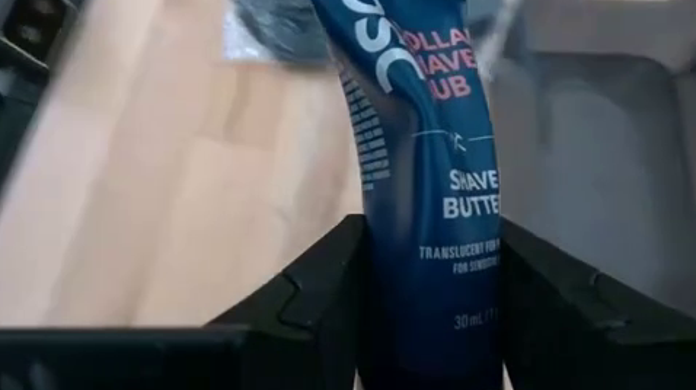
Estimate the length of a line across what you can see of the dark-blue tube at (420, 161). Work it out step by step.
Physical size ~ 2.5 cm
Edges: (362, 172), (494, 149)
Size in pixels = sqrt((494 - 362)**2 + (172 - 149)**2) = 134 px
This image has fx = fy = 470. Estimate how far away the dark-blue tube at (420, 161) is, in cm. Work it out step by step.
Distance from the camera = focal length * physical size / size in pixels = 470 * 2.5 / 134 = 8.8 cm
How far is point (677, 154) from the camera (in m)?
0.286
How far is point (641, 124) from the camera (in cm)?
29.0
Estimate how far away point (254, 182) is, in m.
0.266
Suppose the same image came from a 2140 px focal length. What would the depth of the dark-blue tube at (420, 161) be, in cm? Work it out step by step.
Distance from the camera = focal length * physical size / size in pixels = 2140 * 2.5 / 134 = 39.9 cm
